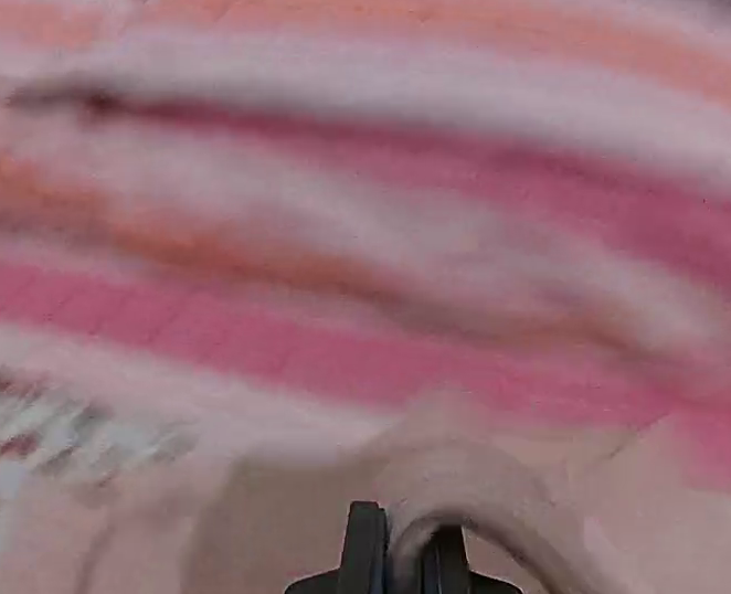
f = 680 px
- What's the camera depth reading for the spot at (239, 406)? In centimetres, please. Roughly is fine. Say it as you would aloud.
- thirty-four centimetres
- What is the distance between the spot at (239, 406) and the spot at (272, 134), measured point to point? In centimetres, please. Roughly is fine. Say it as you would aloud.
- fourteen centimetres
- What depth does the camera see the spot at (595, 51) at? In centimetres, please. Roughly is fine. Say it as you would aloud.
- thirty-one centimetres
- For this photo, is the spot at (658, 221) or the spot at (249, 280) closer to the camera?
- the spot at (658, 221)
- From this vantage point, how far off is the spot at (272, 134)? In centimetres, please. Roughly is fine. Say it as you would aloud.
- thirty-six centimetres
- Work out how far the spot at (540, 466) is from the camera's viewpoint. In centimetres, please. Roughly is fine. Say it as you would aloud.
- thirty centimetres
